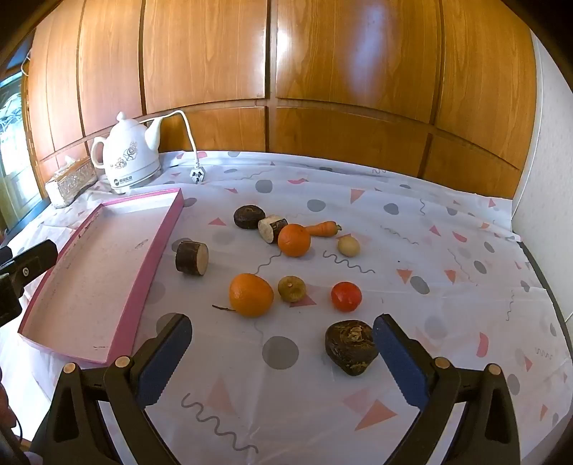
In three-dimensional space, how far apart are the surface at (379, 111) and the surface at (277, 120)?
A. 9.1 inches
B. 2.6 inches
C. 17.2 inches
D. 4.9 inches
A.
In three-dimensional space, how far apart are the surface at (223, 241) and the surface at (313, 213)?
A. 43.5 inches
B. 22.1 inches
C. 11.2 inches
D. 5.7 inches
D.
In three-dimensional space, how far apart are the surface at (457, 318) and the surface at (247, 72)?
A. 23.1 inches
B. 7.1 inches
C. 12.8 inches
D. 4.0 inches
A.
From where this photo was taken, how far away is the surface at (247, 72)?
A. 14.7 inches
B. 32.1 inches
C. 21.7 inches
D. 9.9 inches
A.
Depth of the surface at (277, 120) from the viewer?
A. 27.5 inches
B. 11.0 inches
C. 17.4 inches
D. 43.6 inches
C.
